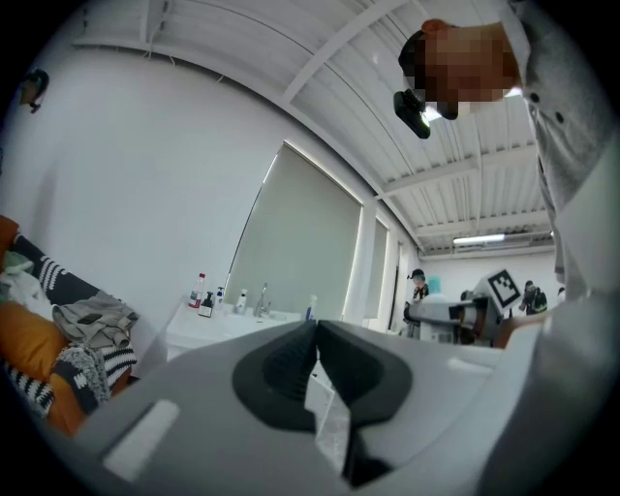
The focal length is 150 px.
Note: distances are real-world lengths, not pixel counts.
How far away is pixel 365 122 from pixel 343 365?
205.2 cm

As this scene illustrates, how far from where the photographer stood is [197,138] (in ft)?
2.546

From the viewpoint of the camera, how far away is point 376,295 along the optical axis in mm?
2400

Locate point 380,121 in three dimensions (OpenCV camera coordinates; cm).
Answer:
(76.7, -143.1, 126.2)

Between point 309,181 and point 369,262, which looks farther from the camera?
point 369,262

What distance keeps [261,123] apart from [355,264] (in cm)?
203.2

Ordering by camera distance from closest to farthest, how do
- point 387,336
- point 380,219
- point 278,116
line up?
point 387,336, point 278,116, point 380,219

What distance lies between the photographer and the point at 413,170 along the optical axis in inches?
68.87

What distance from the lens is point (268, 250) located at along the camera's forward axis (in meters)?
1.273

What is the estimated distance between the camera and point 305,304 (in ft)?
4.837

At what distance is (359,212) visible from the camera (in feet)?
7.368

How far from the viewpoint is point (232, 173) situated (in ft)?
3.157

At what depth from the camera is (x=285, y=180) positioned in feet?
4.689

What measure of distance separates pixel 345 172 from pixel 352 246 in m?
1.047

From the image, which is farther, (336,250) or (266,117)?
(336,250)

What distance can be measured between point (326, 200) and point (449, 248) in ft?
13.782

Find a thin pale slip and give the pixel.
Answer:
(328,424)

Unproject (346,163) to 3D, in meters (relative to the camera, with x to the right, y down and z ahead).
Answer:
(0.464, -1.160, 1.818)
